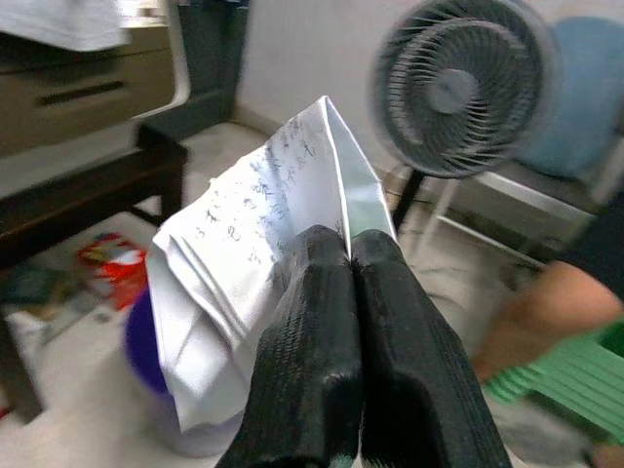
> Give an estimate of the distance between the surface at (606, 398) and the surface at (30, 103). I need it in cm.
119.8
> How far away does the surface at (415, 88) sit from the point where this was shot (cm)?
61.0
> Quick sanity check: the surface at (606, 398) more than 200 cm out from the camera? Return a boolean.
false
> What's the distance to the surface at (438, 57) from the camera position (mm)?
581
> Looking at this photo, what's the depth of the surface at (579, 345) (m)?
0.871
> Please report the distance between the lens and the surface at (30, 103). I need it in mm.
438
